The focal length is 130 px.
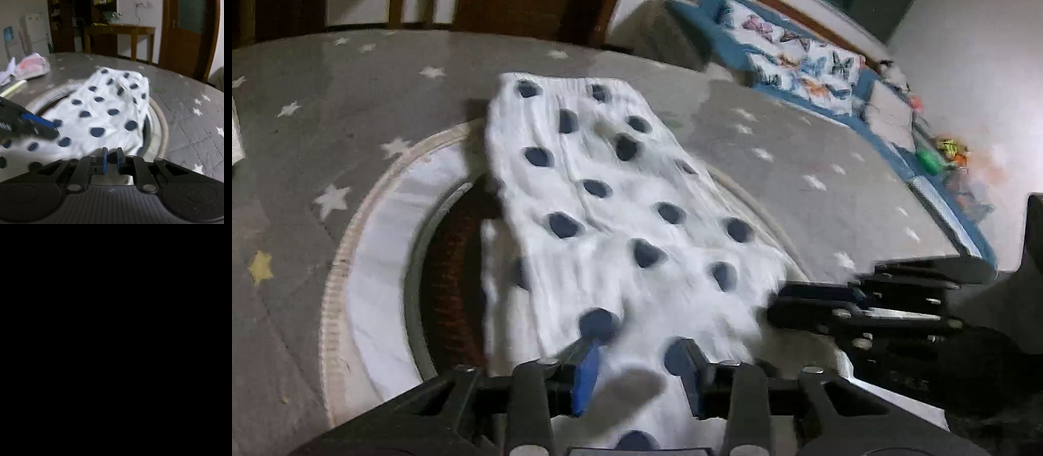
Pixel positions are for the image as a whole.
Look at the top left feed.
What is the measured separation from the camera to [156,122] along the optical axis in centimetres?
22.4

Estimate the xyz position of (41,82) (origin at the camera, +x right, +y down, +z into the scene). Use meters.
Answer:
(-0.230, -0.099, 0.368)

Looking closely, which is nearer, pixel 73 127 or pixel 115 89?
pixel 73 127

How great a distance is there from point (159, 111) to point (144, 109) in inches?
1.32

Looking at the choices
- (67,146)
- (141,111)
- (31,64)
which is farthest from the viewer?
(31,64)

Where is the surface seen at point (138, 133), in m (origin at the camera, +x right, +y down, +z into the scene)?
(0.040, 0.032, 0.187)

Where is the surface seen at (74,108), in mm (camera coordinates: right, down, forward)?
(-74, -7, 244)

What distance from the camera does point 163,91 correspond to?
0.301 metres

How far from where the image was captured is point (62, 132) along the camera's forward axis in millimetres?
198

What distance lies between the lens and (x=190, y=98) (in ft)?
0.913

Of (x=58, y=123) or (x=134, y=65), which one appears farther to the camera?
(x=134, y=65)

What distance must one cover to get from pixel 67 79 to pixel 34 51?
3.101 m

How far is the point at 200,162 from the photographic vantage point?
152mm

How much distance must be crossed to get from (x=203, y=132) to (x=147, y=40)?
2.100m

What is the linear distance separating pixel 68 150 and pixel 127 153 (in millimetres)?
84

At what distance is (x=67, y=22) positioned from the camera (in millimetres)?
2645

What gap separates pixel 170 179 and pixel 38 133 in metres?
0.163

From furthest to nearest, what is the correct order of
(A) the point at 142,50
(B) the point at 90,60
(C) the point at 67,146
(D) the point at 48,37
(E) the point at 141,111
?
(D) the point at 48,37 → (A) the point at 142,50 → (B) the point at 90,60 → (E) the point at 141,111 → (C) the point at 67,146

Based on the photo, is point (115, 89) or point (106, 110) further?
point (115, 89)

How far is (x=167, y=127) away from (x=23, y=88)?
437mm

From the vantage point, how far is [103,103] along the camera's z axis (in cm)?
25.8

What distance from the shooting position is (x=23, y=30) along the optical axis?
212.5cm

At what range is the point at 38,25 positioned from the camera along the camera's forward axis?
2239 mm
